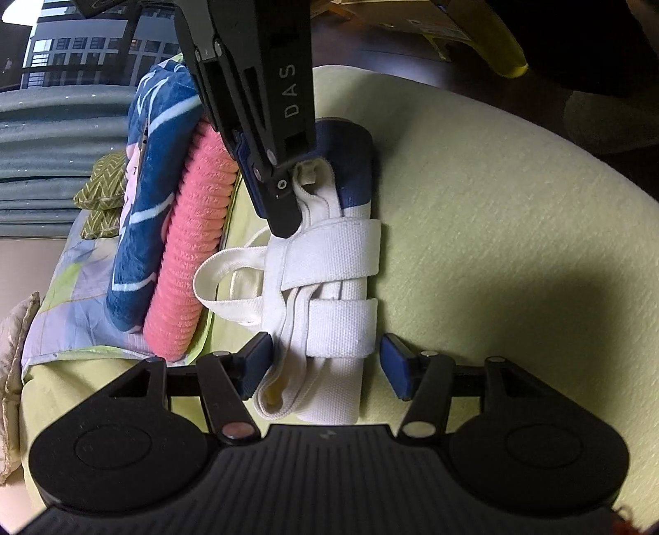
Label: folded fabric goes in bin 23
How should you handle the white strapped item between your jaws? Grip it gently but firmly, keeping the straps tucked in.
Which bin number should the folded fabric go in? Bin 23
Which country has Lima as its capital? Peru
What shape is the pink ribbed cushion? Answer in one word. Cylindrical
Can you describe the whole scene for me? My black gripper jaws are around a folded white and navy fabric item with straps, which rests on a pale green padded surface. To the left are several cushions and folded fabrics in blue, pink and green. Behind them are a grey-blue curtain and a window with a building outside.
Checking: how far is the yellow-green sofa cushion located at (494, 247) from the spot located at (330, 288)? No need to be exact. around 8 centimetres
